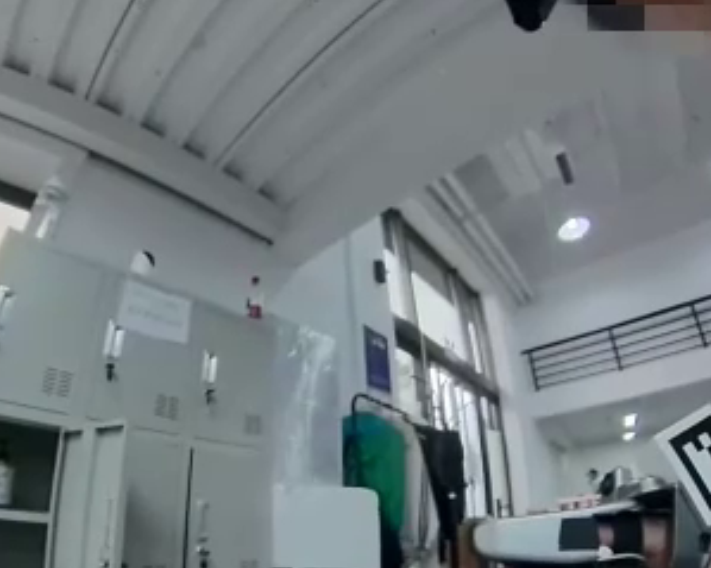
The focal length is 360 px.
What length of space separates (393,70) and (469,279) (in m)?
4.862

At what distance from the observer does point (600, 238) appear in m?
5.614

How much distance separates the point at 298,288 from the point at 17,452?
1714mm

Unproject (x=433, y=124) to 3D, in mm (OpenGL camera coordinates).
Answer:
(350, 706, -1639)

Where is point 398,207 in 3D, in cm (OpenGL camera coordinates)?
(54.9, 97.7, -483.7)

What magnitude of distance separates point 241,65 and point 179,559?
1.857 m

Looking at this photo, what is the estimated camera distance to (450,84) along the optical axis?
5.172ft

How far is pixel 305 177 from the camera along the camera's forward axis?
205.7 centimetres

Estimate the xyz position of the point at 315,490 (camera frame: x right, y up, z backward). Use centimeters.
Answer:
(-11.3, -65.5, -101.9)

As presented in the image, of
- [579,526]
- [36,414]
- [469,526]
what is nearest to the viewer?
[579,526]

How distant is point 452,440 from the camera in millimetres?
1843

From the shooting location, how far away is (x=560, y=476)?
17.540ft

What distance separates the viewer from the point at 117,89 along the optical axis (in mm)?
1455

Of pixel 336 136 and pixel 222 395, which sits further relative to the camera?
pixel 336 136

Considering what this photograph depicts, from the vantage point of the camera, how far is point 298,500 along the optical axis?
3.140 ft

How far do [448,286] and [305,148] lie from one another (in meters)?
3.971

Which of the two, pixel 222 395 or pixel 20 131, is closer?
pixel 222 395

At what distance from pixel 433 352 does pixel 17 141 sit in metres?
3.854

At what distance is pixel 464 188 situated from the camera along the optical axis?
4994mm

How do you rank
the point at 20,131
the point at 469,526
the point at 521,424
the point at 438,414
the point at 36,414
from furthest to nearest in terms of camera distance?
the point at 521,424, the point at 438,414, the point at 469,526, the point at 20,131, the point at 36,414

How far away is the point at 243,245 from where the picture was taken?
1.986m

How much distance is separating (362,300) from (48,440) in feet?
7.326

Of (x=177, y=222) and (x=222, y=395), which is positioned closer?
(x=222, y=395)
